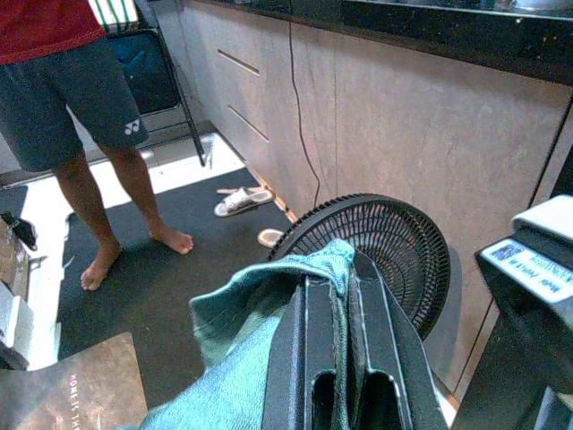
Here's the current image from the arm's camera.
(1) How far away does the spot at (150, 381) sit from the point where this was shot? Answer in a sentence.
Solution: The distance from the camera to the spot at (150, 381) is 0.939 metres.
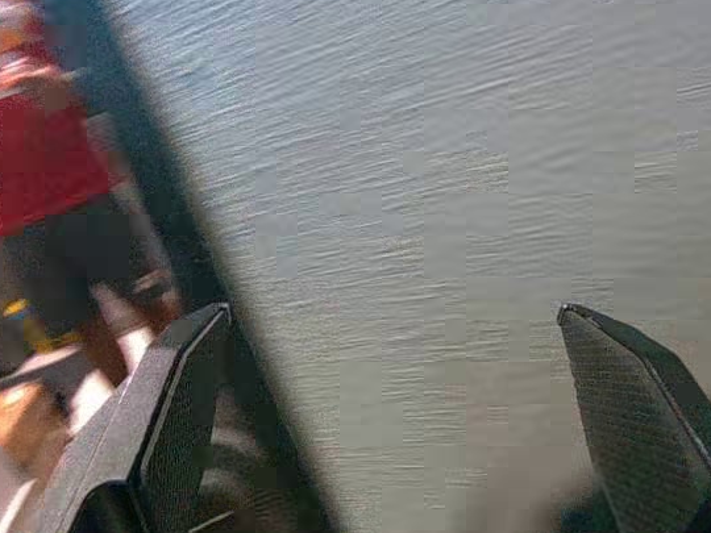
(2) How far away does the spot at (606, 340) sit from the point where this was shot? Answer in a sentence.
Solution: The distance from the camera to the spot at (606, 340) is 0.097 metres.
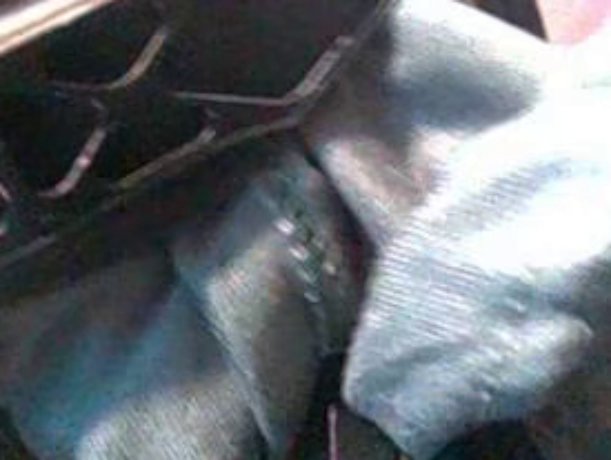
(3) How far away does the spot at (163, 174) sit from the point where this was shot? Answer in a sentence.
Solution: The distance from the camera to the spot at (163, 174) is 0.090 metres.
